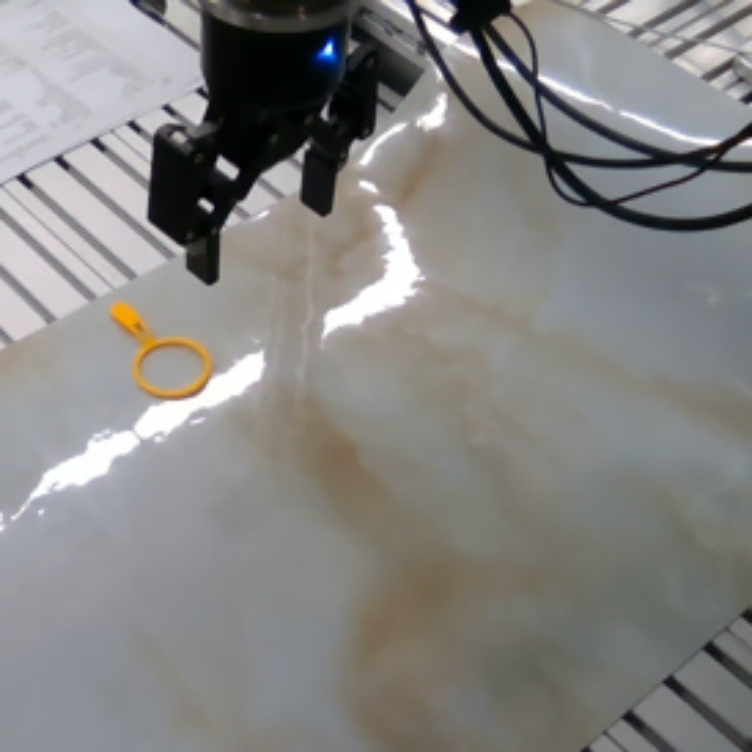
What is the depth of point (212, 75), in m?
0.64
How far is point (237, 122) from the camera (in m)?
0.65
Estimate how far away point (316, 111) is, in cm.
67.4
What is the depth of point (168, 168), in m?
0.66
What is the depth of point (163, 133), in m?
0.64
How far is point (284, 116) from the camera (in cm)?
67.1
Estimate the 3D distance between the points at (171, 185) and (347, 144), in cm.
12.6
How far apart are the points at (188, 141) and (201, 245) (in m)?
0.08
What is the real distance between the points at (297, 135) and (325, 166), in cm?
4.9
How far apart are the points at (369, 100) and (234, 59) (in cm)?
12.1
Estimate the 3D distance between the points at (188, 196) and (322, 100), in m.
0.10
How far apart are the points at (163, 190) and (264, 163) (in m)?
0.06
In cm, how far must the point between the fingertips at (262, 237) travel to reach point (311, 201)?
4.2
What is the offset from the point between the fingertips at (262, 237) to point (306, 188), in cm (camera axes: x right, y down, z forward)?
2.7, -3.2, 1.3
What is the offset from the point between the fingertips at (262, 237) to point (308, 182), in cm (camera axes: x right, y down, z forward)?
2.8, -3.4, 0.9
